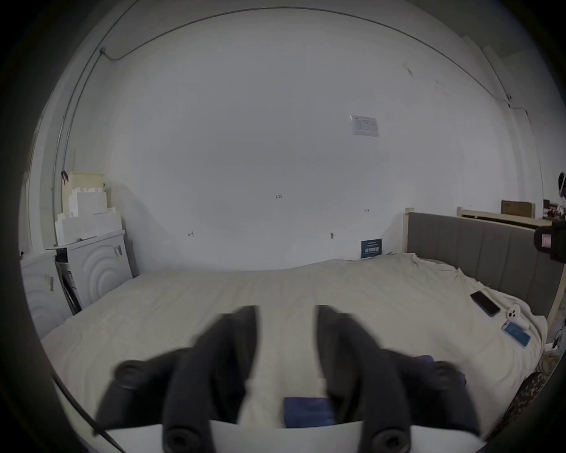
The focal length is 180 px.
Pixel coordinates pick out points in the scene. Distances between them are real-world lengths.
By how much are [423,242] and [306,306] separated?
87.3cm

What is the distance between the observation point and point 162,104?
39.08 inches

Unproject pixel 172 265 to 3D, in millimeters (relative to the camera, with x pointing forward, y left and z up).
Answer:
(1158, 854, -295)

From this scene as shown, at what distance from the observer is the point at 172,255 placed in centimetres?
115.0

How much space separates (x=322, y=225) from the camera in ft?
3.778

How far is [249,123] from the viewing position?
1050 mm

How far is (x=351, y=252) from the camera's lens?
3.865ft

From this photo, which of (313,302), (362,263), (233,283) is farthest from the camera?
(362,263)

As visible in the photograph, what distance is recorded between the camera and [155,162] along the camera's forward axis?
3.473 ft

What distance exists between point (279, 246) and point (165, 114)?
138.8 cm

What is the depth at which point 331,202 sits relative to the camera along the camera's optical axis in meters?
1.135

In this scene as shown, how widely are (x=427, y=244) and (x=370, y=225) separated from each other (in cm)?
43.1

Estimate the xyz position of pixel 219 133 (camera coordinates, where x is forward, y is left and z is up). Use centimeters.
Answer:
(105.2, 43.5, 64.0)

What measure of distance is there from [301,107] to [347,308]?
4.058 ft

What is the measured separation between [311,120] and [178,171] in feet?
3.284

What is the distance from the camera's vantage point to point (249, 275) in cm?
103.3

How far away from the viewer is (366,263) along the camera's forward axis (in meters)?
1.023

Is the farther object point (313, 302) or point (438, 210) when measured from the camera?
point (438, 210)

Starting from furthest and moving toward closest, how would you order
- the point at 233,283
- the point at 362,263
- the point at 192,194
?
the point at 192,194 > the point at 362,263 > the point at 233,283

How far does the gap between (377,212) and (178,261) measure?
4.967 ft

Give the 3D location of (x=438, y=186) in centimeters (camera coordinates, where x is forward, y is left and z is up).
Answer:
(113.1, -139.0, 36.9)

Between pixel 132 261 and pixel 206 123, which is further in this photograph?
pixel 132 261

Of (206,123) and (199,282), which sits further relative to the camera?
(206,123)
